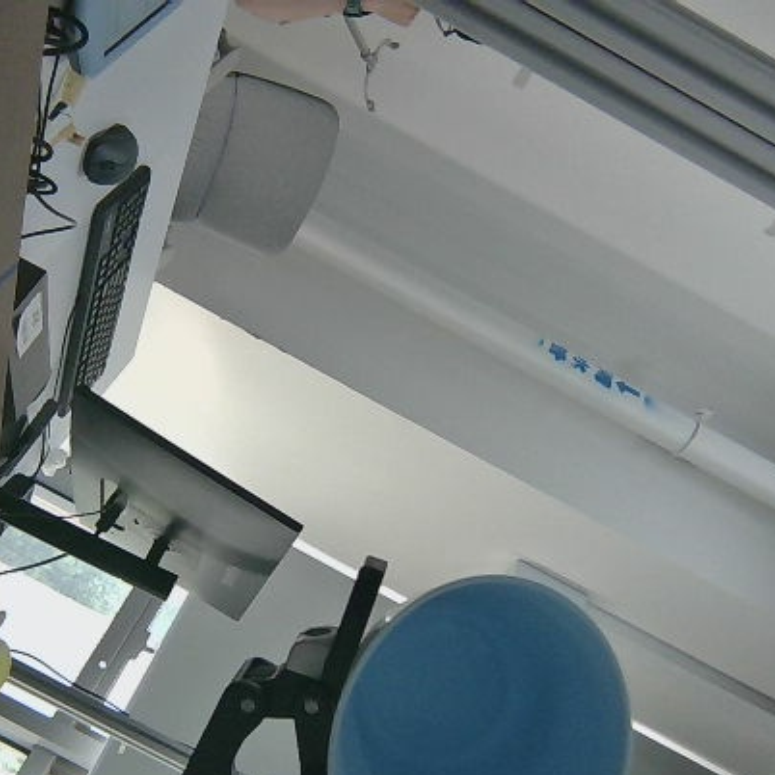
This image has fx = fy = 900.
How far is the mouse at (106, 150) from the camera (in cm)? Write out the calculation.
Actual size ≈ 6.2 cm
Edges: (98, 133), (121, 179)
Size in the image = √((121 - 98)² + (179 - 133)²) = 51 px
Distance from the camera = focal length · actual size / size in the image = 900 · 6.2 / 51 = 109.4 cm
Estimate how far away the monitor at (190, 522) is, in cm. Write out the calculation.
Actual size ≈ 31.2 cm
Edges: (71, 448), (270, 573)
Size in the image = √((270 - 71)² + (573 - 448)²) = 235 px
Distance from the camera = focal length · actual size / size in the image = 900 · 31.2 / 235 = 119.5 cm
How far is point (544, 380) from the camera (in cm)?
260.7
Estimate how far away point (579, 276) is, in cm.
275.4
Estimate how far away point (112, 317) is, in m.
1.476
